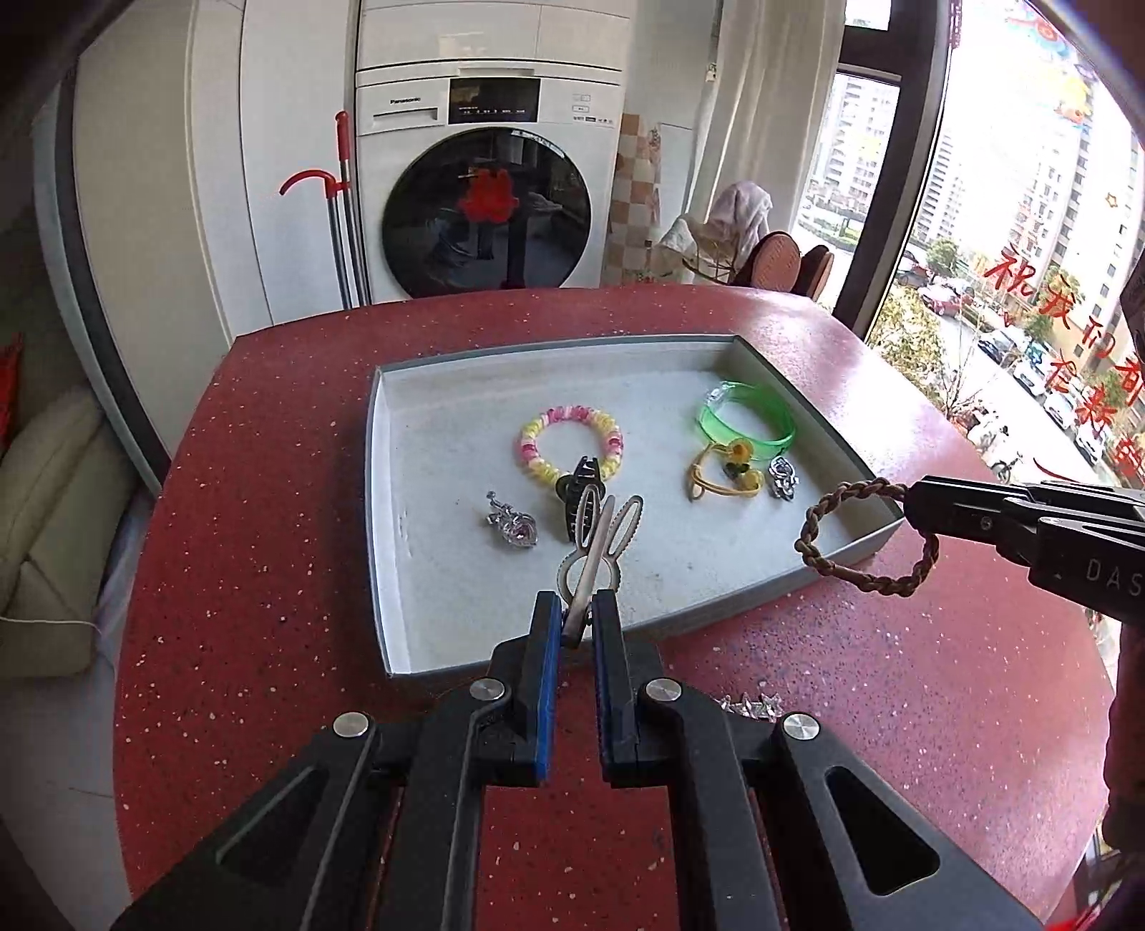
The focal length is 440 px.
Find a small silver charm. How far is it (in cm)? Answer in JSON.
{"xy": [519, 528], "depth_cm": 22.4}
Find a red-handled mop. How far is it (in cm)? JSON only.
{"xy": [331, 182], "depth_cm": 52.7}
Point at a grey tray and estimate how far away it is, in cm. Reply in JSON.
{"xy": [455, 593], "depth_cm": 20.2}
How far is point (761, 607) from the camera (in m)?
0.21
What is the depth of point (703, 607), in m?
0.17
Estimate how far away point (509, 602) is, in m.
0.20
